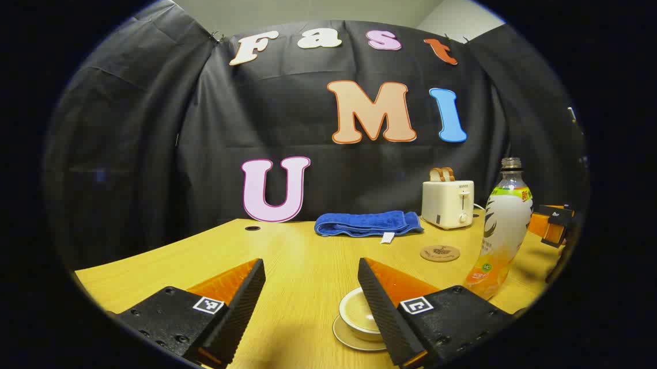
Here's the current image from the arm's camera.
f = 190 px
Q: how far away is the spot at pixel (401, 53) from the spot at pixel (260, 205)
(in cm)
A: roughly 133.6 cm
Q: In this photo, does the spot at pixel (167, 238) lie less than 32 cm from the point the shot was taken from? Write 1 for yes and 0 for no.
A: 0
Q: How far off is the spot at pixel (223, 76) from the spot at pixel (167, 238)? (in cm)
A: roughly 118.5 cm
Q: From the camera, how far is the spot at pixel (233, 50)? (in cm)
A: roughly 90.9 cm
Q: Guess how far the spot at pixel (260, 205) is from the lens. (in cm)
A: roughly 83.4 cm
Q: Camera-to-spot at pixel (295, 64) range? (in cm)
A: roughly 83.3 cm
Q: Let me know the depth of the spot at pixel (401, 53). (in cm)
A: roughly 82.9 cm
